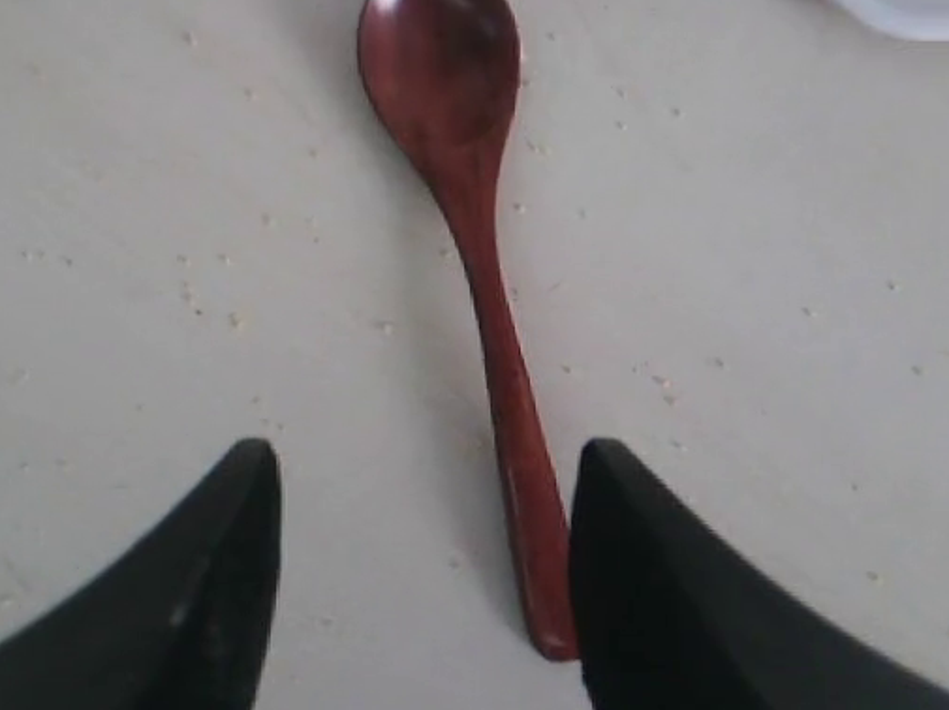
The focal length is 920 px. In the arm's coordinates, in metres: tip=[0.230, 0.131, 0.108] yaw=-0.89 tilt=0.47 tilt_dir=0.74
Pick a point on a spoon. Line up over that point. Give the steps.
Spoon: at (436, 40)
Spot straight below the gripper: (437, 432)
Offset right in the picture ≈ -0.002 m
Offset up in the picture ≈ 0.102 m
Picture right, in the arm's axes = (cos(yaw), sin(yaw)) = (cos(-0.89), sin(-0.89)) = (0.629, -0.777)
Picture up, in the arm's axes = (-sin(yaw), cos(yaw)) = (0.777, 0.629)
Move = offset right × picture right + offset up × picture up = -0.002 × (0.629, -0.777) + 0.102 × (0.777, 0.629) = (0.078, 0.066) m
Goal = tip + move = (0.230, 0.131) + (0.078, 0.066) = (0.308, 0.197) m
Distance to move = √(0.078² + 0.066²) = 0.102 m
Lined up to begin with (within 0.02 m)? 0.102 ≥ 0.02, so no
